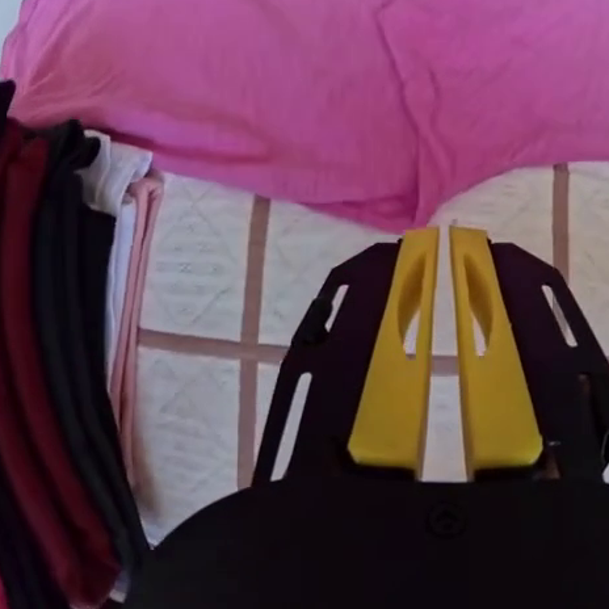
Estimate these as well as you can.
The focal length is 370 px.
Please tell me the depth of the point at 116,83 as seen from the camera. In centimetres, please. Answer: 25.5 centimeters.
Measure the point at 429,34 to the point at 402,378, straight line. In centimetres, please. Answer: 23.0 centimeters.
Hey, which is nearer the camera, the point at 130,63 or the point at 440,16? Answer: The point at 440,16.
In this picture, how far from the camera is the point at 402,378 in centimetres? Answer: 7.7 centimeters.
